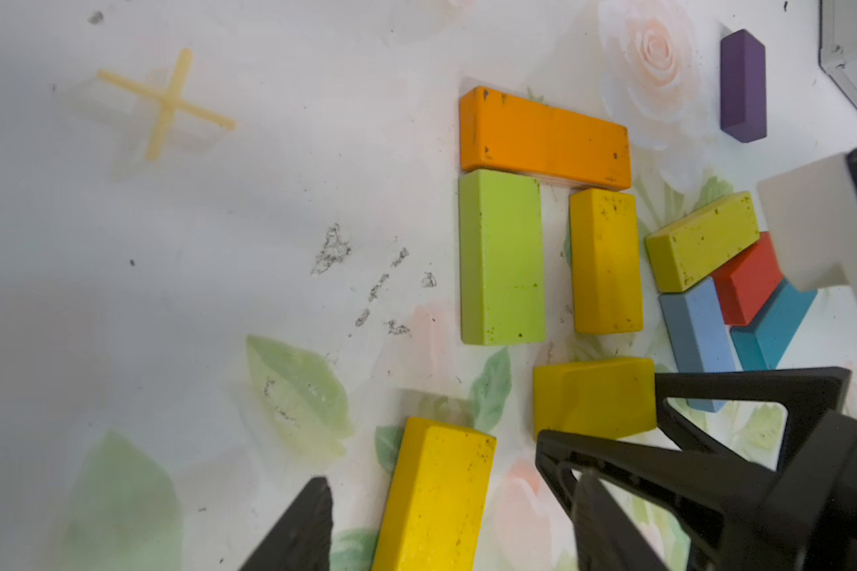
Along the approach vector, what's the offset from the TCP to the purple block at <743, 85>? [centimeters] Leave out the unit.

22.8

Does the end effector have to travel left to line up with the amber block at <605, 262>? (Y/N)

N

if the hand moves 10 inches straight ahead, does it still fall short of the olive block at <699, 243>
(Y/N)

N

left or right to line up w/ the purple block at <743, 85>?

right

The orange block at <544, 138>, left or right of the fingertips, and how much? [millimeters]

right 35

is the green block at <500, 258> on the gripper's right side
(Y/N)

Y

